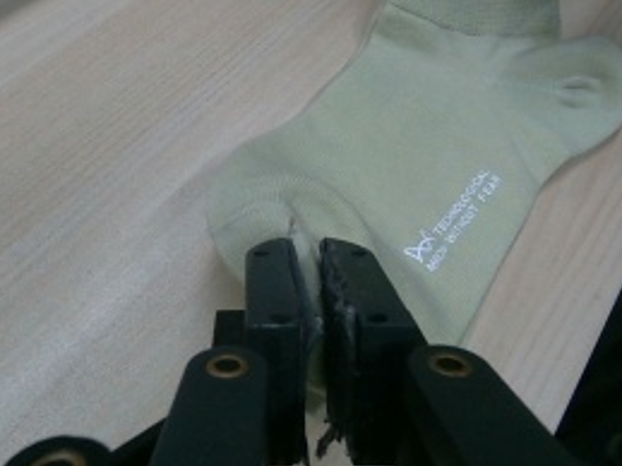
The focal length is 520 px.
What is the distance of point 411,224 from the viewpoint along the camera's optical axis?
16.4 cm

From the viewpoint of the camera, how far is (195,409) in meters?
0.061

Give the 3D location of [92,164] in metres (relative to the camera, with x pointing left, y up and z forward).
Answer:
(0.066, 0.021, 0.153)

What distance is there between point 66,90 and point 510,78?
158 millimetres

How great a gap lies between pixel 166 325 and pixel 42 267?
1.48 inches

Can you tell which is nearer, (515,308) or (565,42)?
(515,308)

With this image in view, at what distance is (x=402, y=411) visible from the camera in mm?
76

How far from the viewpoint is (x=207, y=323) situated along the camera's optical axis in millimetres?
139

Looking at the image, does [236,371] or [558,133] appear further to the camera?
[558,133]

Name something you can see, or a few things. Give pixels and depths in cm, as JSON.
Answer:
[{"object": "sock", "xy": [426, 138], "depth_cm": 18.1}]

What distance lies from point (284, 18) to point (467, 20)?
0.069 meters

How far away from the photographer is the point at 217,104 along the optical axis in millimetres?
174

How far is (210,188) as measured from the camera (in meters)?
0.157

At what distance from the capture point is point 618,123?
7.93 inches

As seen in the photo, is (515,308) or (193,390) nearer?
(193,390)

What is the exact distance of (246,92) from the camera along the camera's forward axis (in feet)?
0.585

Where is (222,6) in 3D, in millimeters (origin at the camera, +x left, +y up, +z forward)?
(34, 85, 196)

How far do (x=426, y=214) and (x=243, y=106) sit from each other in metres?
0.070
